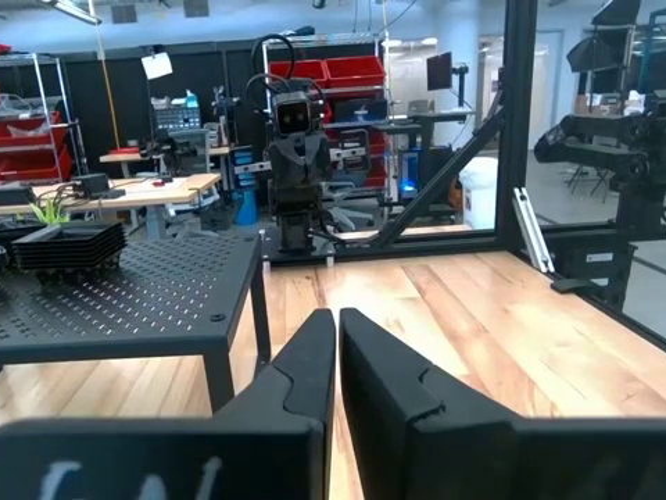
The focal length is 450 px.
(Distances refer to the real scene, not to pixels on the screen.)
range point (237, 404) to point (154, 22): 4.24 m
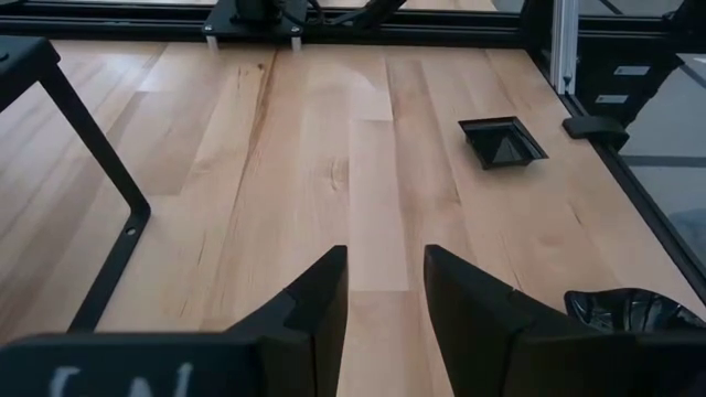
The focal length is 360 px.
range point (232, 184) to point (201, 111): 0.12 m
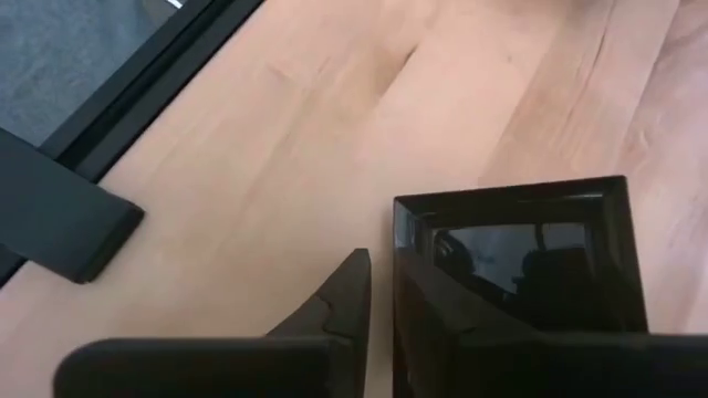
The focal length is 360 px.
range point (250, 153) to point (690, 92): 0.19 m
